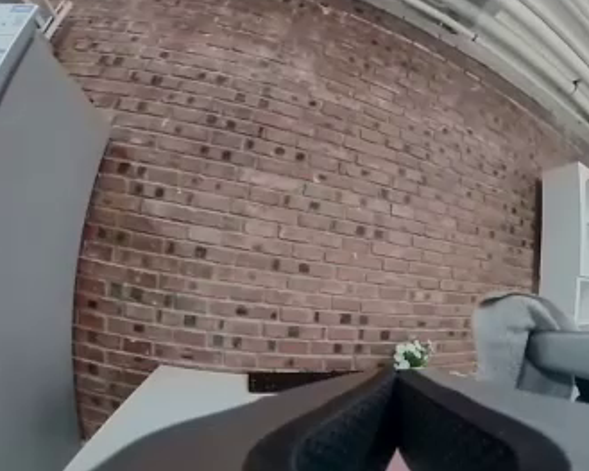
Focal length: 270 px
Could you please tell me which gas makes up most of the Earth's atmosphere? Nitrogen gas.
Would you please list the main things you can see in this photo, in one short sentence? I can see a brick wall, a white tabletop, white flowers with green leaves, a grey cloth, a long dark object, white shelving, a tall grey panel and part of a dark gripper.
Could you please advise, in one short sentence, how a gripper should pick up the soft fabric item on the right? Please pinch a raised fold gently and lift it slowly so that it doesn't snag on anything nearby.
How far into the scene is the brick wall @ (290, 201), counting from the camera? Roughly 40.5 in from the viewpoint.
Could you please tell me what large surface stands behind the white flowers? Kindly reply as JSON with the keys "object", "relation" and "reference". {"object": "brick wall", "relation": "behind", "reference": "white flowers"}
